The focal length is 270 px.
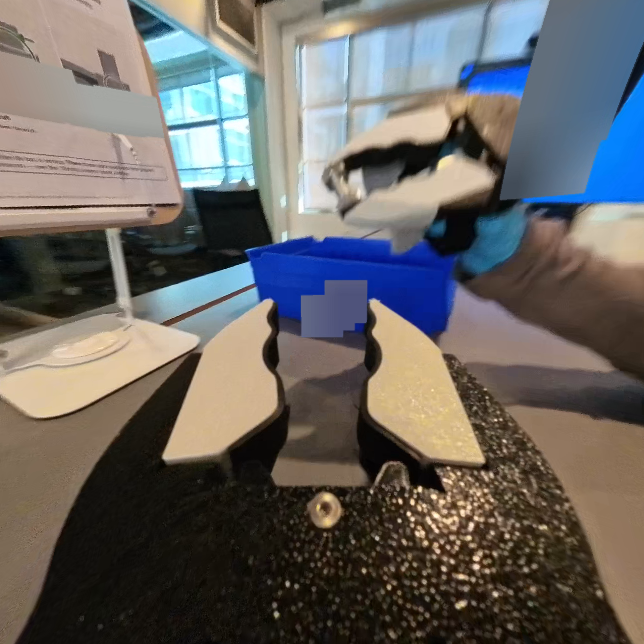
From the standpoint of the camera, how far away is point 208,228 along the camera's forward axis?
1.520m

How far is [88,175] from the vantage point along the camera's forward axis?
29.2 centimetres

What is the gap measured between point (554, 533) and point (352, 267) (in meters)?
0.307

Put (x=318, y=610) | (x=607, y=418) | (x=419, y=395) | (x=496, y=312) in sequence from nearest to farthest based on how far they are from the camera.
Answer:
(x=318, y=610) → (x=419, y=395) → (x=607, y=418) → (x=496, y=312)

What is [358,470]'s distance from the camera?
0.622 feet

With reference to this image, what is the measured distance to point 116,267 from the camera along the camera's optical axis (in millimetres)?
367

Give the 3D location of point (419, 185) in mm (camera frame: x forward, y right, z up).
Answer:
(166, 60, 83)

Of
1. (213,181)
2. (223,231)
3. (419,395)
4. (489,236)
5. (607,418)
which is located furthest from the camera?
(213,181)

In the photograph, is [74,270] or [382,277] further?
[74,270]

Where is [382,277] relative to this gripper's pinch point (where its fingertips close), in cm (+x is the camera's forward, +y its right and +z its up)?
(18.2, 7.3, 4.5)

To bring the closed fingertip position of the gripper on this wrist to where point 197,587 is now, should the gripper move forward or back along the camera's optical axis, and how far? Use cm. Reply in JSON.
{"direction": "back", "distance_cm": 10.3}

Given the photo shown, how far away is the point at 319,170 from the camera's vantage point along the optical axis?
4149 millimetres

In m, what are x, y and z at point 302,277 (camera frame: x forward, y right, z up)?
(0.382, -0.027, 0.063)

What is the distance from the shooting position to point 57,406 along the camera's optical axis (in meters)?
0.241

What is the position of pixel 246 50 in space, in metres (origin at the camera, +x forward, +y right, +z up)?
(3.248, -0.905, 3.260)

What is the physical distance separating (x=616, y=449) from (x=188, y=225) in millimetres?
3932

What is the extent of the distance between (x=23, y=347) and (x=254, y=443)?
1.427ft

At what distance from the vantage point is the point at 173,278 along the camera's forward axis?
327.0 centimetres

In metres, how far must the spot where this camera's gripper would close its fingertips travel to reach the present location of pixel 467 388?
0.082

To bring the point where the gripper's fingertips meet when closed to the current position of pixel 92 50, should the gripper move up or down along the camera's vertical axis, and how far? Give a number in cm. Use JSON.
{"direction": "up", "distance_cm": 28.0}

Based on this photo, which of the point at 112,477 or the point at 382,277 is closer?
the point at 112,477

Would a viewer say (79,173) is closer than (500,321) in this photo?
Yes

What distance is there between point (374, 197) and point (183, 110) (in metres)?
6.133

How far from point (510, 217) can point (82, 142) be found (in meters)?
0.417

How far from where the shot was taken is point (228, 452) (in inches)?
2.47

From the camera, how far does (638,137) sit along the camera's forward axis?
1.885 metres

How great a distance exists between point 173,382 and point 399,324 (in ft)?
0.269
